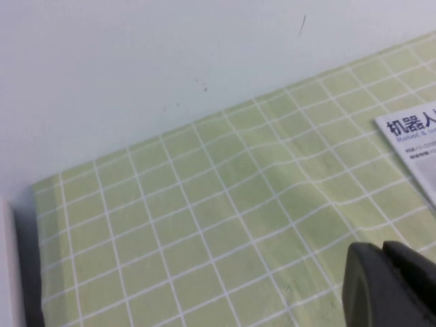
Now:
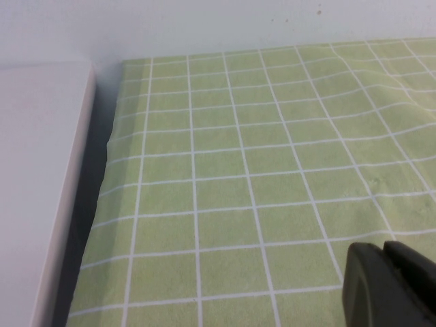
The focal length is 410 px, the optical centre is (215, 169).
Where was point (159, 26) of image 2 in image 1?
[57, 149]
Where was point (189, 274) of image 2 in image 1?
out of view
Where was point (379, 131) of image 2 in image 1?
[282, 222]
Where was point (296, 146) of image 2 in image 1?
[216, 262]
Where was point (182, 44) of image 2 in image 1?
[85, 154]
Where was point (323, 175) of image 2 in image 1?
[245, 293]
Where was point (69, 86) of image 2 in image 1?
out of view
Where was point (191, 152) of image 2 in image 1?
[125, 299]
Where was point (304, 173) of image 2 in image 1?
[229, 295]
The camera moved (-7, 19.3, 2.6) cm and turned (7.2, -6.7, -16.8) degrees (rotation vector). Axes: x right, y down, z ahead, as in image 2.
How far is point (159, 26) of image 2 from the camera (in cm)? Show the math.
Same point in image 1: (57, 149)
Lens distortion: small
With the camera's turn undone = (57, 149) rotated by (-7.2, 6.7, 16.8) degrees = (114, 163)
Disparity in y = 163 - 26 = 137 px
Pixels from centre = 163 - 169 = -6 px
Depth = (focal length · move down - pixels from centre · move ahead) / disparity = (410 · 19.3 - (-6) · 2.6) / 137 = (7913 - (-15.6)) / 137 = 7928.6 / 137 = 57.9 cm
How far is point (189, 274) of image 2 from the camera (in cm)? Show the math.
Same point in image 1: out of view, so can't triangulate
Estimated depth ≈ 31.7 cm
